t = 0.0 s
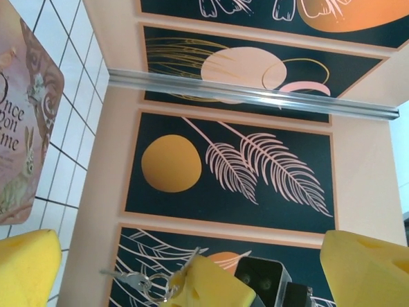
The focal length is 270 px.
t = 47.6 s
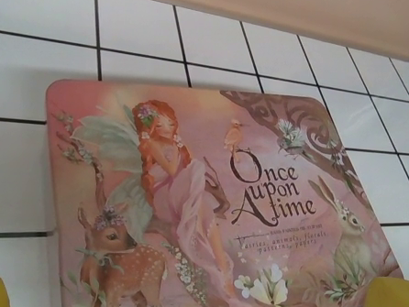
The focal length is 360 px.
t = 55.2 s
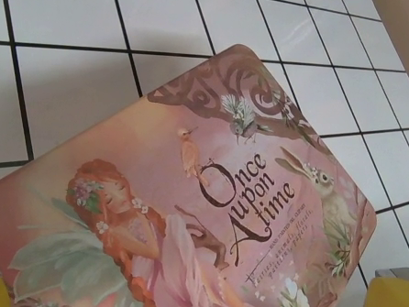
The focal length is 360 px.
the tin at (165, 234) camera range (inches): 7.7
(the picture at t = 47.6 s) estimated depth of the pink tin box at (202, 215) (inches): 9.0
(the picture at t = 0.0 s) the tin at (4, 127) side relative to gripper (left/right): left
